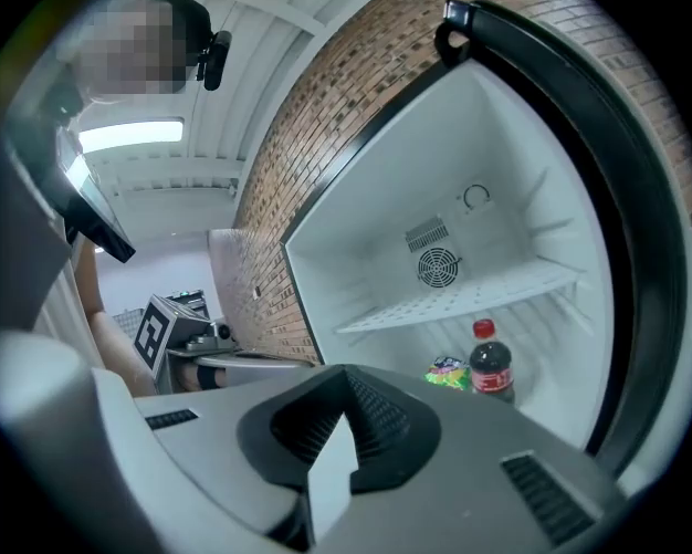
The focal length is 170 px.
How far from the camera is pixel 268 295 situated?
130.5 cm

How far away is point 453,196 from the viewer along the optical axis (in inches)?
9.77

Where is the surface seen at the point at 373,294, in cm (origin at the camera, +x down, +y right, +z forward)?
(4.3, 6.5, 39.8)

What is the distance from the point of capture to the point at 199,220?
1.56 meters

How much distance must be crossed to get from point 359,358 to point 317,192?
315mm

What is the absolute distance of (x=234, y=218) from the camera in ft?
5.66

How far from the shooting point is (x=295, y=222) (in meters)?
0.27

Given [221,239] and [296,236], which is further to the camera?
[221,239]

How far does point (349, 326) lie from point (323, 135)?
30.98 inches

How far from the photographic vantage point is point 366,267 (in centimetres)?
40.7

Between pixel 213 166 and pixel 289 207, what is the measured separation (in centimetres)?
131.1

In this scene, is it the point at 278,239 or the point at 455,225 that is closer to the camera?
the point at 455,225

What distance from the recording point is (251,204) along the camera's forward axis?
1.28m

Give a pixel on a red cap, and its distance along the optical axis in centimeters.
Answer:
[483,328], 16.7 centimeters

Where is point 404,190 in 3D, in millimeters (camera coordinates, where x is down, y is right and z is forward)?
(-134, 89, 235)

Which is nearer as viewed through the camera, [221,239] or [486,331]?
[486,331]

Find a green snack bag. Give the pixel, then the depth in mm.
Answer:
[448,374], 259 mm

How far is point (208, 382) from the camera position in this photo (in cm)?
10.3

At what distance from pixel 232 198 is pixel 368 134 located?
2.20 m
